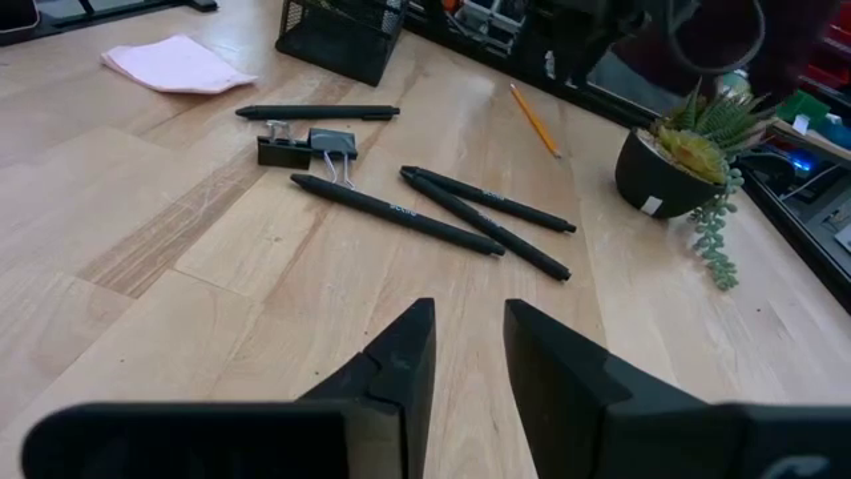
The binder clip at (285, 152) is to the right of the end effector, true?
no
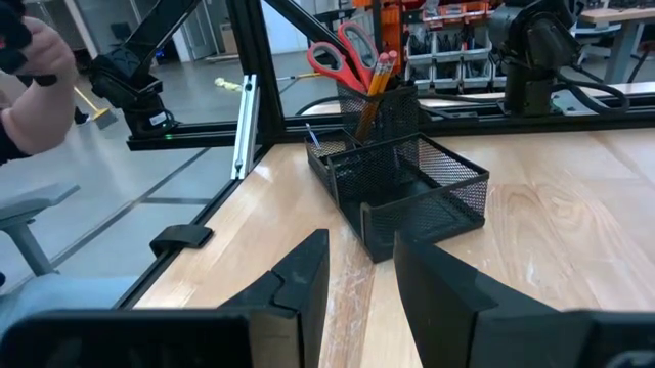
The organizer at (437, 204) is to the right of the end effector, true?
yes
